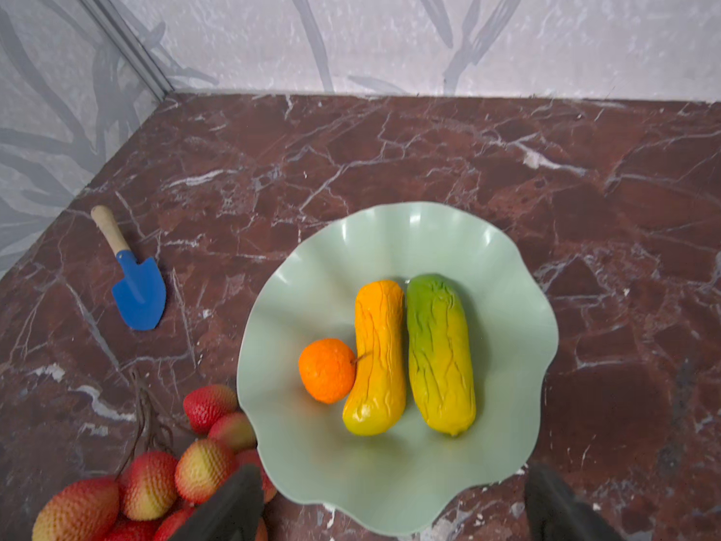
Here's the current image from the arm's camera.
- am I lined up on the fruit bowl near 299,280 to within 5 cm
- no
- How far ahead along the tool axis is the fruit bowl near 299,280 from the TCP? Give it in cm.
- 20.0 cm
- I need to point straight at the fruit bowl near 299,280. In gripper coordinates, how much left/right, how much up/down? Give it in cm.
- left: 7.7 cm; down: 3.4 cm
